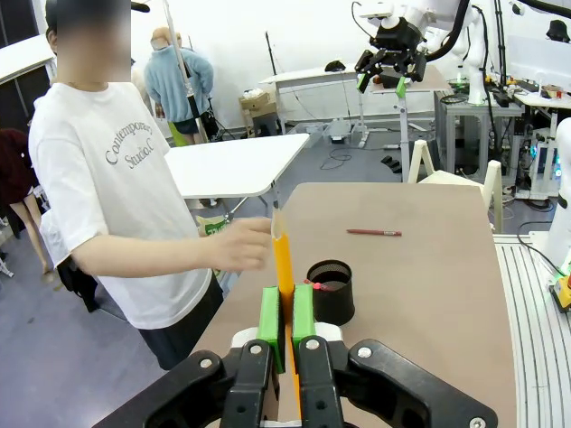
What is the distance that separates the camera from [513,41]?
5.950 feet

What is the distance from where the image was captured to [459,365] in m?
0.46

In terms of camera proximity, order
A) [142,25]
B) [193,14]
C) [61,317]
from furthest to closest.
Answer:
1. [142,25]
2. [193,14]
3. [61,317]

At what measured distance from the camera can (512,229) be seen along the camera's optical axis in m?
1.90

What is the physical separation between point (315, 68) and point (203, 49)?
168.7 centimetres

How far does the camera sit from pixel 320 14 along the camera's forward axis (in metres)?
3.58

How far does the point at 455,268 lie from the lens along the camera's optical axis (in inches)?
25.37

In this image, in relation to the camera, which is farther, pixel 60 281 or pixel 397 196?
pixel 60 281

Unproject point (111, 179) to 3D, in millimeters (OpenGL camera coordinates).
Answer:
(-322, 66, -549)

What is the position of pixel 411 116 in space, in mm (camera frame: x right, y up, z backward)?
(1658, 1287, -3989)

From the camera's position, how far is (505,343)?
1.509ft

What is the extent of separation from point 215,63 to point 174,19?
0.99 meters

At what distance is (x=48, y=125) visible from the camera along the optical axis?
44.5cm

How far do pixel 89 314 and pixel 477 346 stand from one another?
251.9cm

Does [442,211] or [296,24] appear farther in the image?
[296,24]

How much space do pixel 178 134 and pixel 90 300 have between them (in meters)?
1.73

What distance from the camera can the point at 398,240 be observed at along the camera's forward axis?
0.77m

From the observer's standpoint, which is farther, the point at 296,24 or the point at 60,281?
the point at 296,24

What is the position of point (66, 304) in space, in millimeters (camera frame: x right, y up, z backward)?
(-1849, -754, -2261)

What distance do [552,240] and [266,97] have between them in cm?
359.3

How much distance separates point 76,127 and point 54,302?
264.4 cm

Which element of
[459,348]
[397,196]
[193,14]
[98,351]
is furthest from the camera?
[193,14]

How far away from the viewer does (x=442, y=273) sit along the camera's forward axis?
0.64 meters
